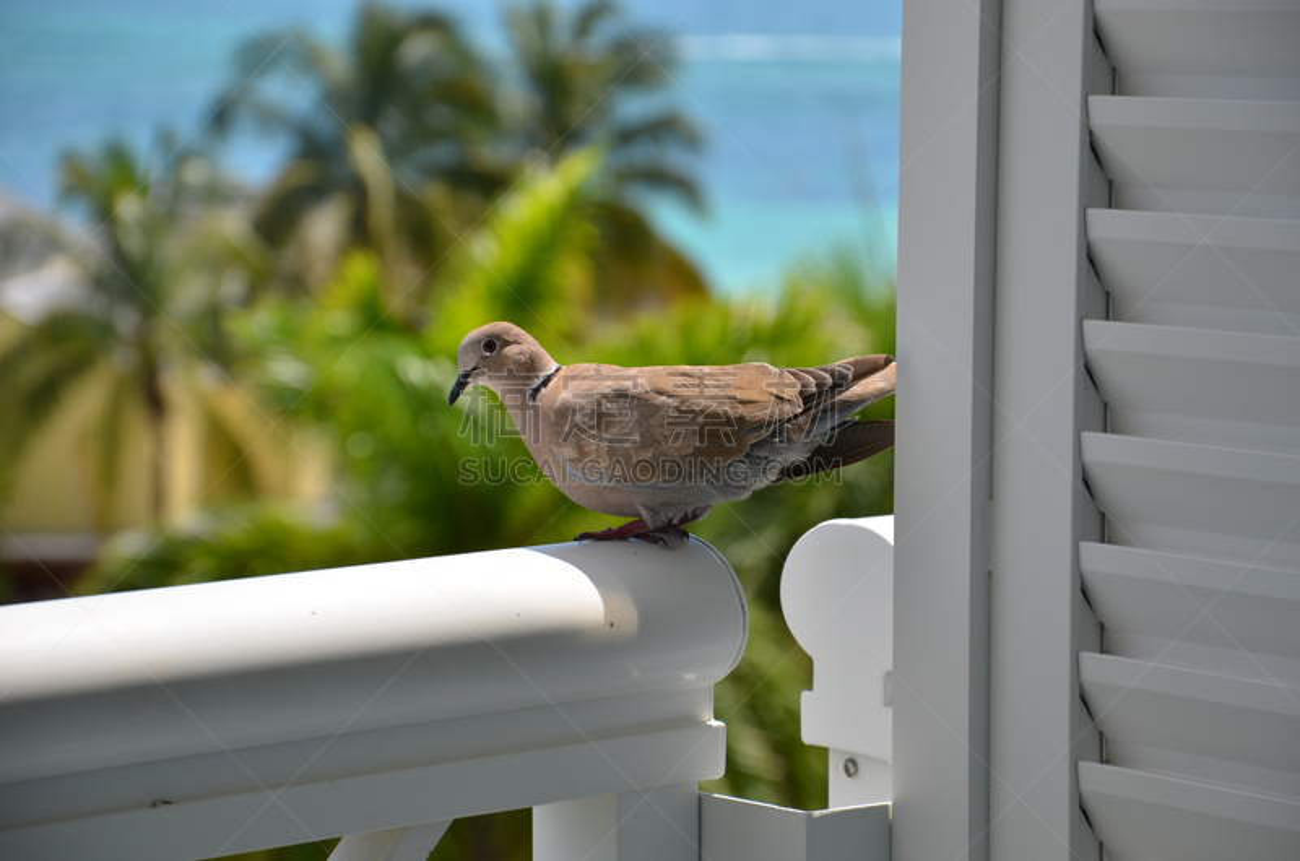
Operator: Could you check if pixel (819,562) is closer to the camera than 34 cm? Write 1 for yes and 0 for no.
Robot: 0
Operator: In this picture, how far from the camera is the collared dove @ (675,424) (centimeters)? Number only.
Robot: 93.5
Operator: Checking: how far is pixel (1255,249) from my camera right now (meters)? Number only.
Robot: 0.683
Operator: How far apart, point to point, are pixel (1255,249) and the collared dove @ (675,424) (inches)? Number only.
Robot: 14.3
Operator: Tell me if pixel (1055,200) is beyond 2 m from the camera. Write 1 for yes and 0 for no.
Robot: 0
